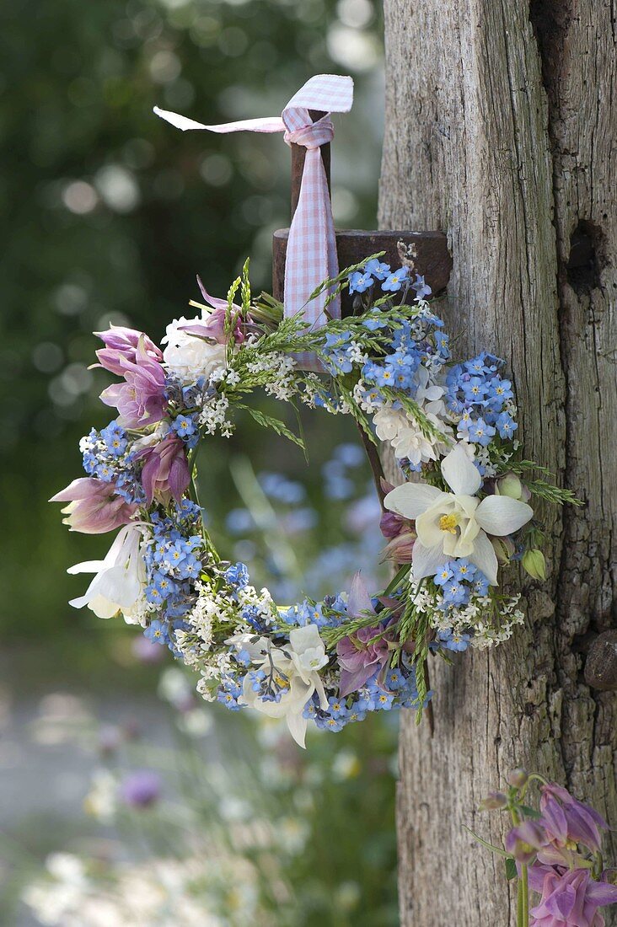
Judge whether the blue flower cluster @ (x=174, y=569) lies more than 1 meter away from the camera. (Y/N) N
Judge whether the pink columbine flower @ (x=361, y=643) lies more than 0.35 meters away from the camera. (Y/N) Y
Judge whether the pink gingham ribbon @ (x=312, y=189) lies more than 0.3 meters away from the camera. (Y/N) Y
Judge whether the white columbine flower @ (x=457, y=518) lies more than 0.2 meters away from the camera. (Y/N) Y
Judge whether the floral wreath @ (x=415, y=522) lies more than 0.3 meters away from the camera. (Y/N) Y
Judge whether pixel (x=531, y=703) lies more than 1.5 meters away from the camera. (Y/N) N
